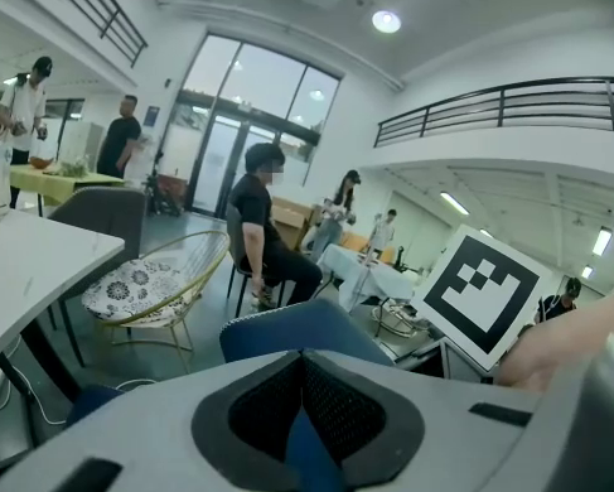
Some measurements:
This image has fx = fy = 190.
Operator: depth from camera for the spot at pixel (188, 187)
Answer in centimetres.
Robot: around 383.4cm
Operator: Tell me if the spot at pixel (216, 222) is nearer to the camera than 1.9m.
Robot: nope
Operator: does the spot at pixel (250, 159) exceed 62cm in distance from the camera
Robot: yep
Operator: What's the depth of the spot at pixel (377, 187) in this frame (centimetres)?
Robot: around 478.6cm
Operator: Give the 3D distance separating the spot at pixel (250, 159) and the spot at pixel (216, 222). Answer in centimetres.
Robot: around 326.6cm
